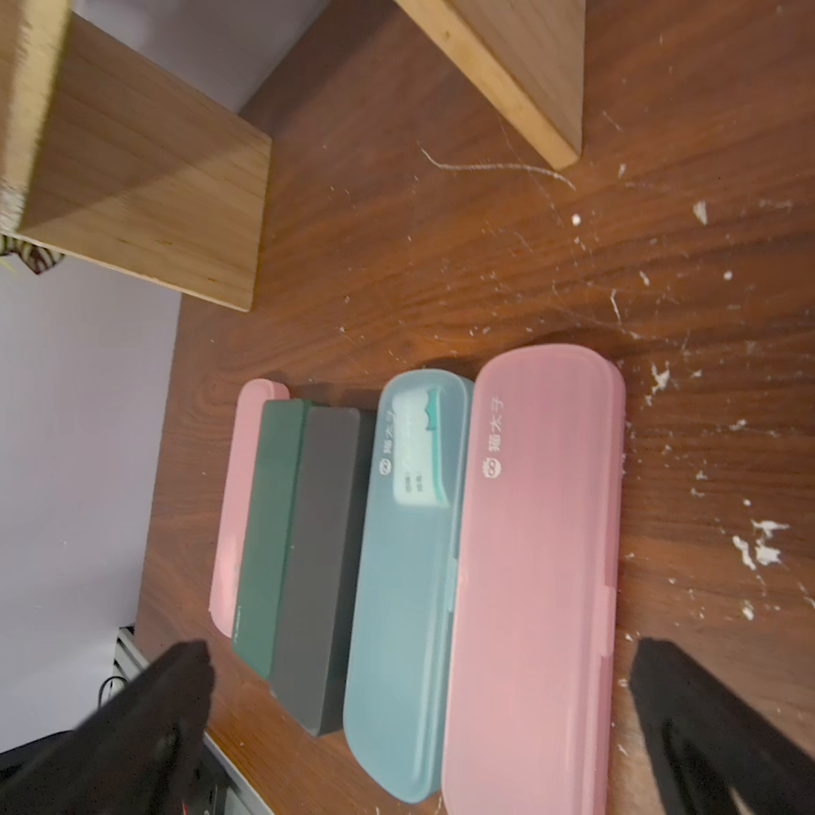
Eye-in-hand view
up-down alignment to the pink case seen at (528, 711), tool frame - 11.1cm down
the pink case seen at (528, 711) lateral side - right
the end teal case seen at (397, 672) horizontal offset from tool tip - 0.9cm left
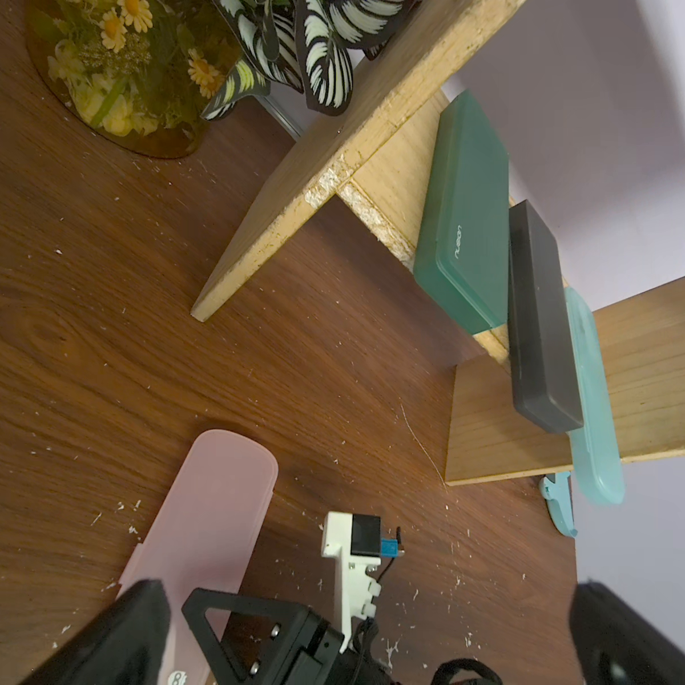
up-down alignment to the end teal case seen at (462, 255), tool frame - 4.1cm up
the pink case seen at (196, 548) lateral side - left
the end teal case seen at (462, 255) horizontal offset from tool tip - 5.0cm right
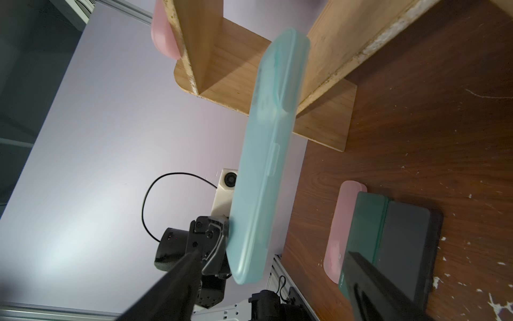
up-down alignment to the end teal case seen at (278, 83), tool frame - 7.6cm up
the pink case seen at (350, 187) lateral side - right
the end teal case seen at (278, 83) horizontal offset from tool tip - 0.5cm right
